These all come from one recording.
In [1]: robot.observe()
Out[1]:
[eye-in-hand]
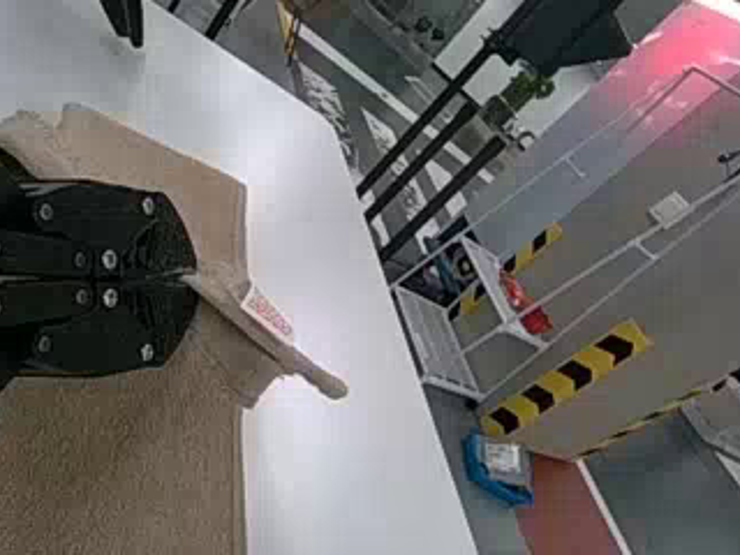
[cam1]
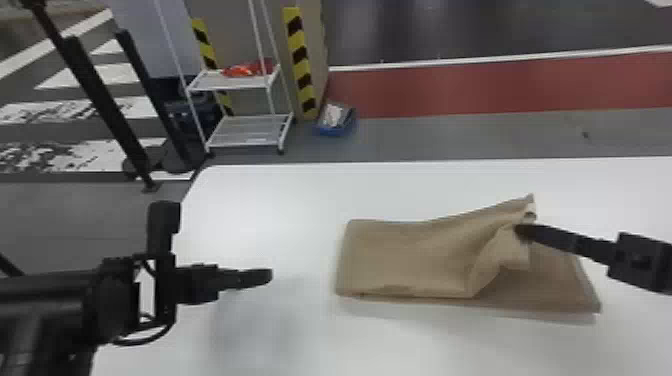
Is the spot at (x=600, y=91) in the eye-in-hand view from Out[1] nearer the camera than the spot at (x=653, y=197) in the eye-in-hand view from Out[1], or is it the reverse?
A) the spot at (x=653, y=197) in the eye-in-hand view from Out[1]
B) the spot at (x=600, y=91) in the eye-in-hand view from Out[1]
A
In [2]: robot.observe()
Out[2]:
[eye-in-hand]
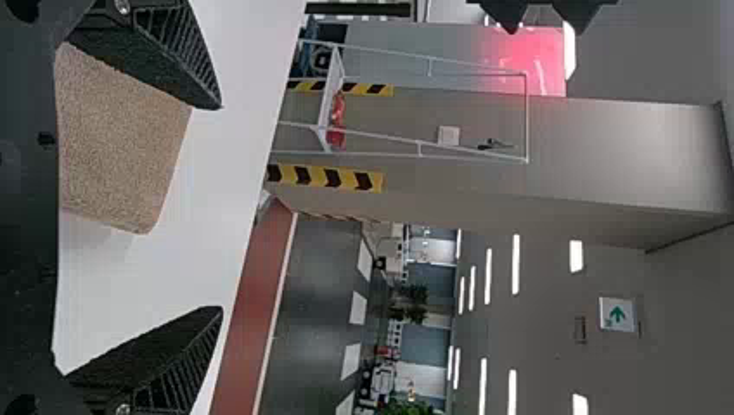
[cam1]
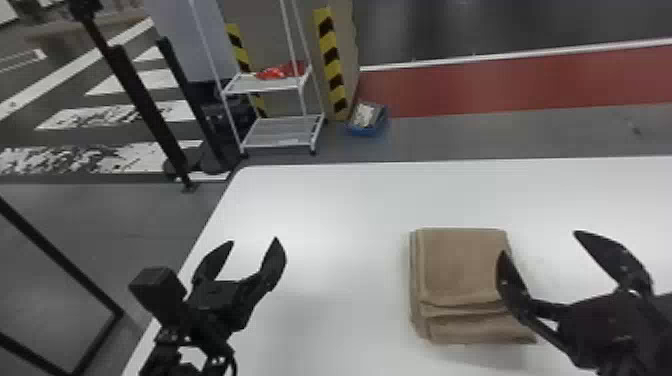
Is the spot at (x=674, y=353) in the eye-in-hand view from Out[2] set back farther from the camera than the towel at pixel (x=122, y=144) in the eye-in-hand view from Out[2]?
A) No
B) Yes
B
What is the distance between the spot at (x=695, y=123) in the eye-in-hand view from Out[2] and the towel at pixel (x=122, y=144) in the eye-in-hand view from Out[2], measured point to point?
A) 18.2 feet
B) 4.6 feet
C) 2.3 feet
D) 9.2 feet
D
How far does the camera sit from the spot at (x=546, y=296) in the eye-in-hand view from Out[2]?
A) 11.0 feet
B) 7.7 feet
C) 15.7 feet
C
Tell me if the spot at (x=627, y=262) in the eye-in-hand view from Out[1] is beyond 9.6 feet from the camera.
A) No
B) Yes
A
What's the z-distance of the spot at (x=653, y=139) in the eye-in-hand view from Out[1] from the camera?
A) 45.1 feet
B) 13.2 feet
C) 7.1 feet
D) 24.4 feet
C
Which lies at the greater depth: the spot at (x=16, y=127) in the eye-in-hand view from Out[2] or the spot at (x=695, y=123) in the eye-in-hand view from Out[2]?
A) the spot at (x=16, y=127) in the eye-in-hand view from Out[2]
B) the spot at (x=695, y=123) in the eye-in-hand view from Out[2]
B
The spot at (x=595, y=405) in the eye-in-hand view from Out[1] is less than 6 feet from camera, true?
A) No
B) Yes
A
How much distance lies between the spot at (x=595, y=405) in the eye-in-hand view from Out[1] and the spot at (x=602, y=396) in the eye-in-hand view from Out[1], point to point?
0.2 feet
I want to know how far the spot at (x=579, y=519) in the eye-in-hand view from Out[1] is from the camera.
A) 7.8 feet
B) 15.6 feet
A
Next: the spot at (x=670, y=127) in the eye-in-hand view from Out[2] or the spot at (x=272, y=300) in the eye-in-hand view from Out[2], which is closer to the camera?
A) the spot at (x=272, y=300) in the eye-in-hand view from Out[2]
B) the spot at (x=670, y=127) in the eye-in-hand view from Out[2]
B
